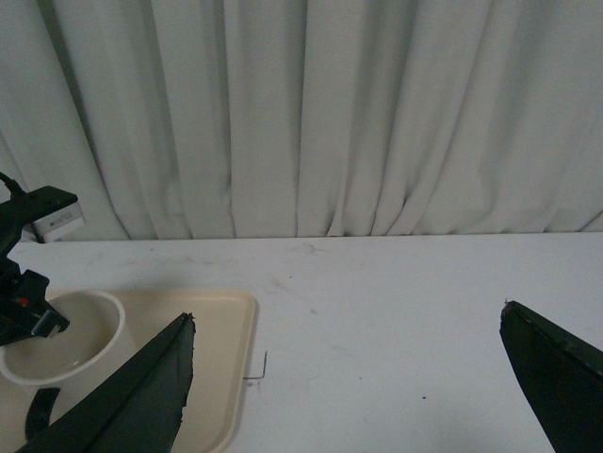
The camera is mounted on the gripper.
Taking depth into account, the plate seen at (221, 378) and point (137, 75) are 0.374 m apart.
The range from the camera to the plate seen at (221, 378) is 0.396 m.
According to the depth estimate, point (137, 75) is 0.462 m from the camera.
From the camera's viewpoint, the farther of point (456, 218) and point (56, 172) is point (456, 218).
